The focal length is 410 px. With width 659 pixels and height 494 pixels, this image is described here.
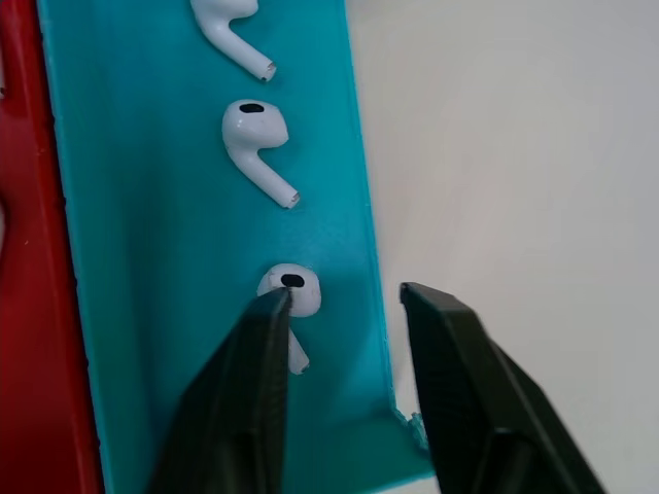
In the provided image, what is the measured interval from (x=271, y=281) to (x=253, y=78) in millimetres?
60

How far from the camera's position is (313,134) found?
0.13 m

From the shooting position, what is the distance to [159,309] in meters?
0.11

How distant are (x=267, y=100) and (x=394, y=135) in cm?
4.8

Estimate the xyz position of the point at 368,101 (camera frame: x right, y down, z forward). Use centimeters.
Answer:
(1.5, -5.1, 14.1)

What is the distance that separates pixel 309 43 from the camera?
124mm

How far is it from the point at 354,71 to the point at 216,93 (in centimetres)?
5.0

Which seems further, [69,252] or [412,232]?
[412,232]

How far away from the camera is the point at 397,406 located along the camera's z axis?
142 millimetres

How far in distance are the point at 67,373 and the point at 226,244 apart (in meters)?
0.05

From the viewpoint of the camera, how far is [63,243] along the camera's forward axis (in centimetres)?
7.6

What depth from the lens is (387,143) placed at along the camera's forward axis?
143mm

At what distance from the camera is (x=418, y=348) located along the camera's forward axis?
88 millimetres

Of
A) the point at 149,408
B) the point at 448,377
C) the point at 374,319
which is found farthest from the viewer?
the point at 374,319

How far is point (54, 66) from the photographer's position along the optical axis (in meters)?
0.07

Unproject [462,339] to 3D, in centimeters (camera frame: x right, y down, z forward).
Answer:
(2.4, 1.6, 7.0)

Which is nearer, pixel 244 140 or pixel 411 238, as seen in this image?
pixel 244 140

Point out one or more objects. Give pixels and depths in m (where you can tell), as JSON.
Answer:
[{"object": "teal tray wall", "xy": [366, 206], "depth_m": 0.131}, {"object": "earbud", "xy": [293, 293]}]
